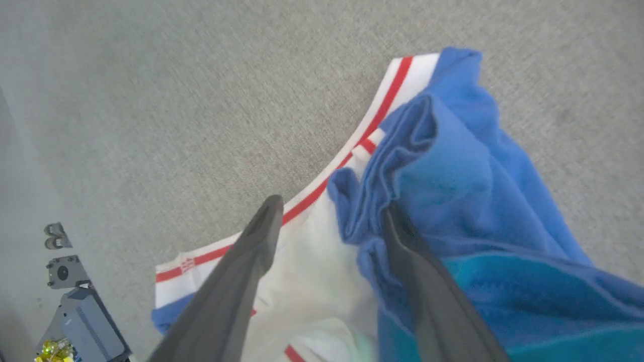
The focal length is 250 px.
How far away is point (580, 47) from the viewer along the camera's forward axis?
4.57 inches

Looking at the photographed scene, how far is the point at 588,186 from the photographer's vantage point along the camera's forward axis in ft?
0.364

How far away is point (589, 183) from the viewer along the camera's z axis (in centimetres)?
11.1
